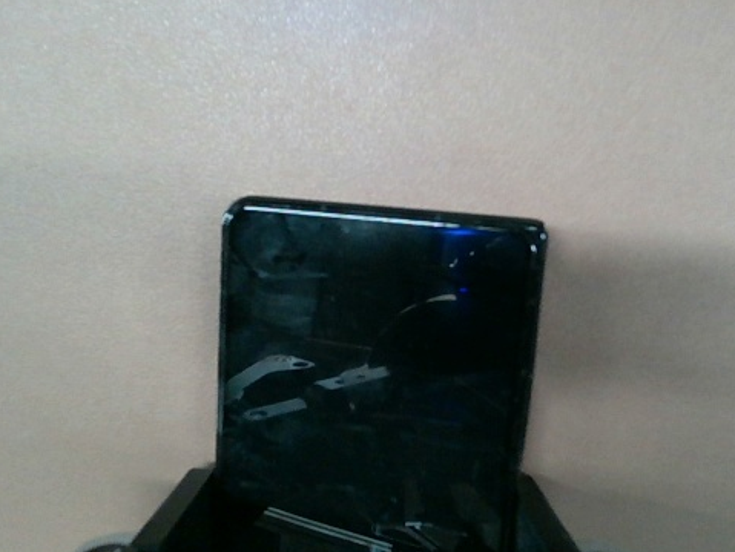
### I'm trying to tell which is farther from the camera, pixel column 648, row 49 or pixel column 111, row 124.
pixel column 111, row 124

### I'm trying to tell which is farther from the camera, pixel column 533, row 209 or pixel column 149, row 370.
pixel column 149, row 370

### Report the point-to-point distance between pixel column 625, row 390 and pixel column 705, row 169. Use inches. Digits only.
2.1

### Guess how far pixel column 692, row 488 is from the lens. Use inches. Digits only.
5.4

### Distance of pixel column 705, row 169 from camera < 2.5 inches?
no

### How far away from the viewer does pixel column 625, row 390 sit? Use inches. Digits only.
5.4

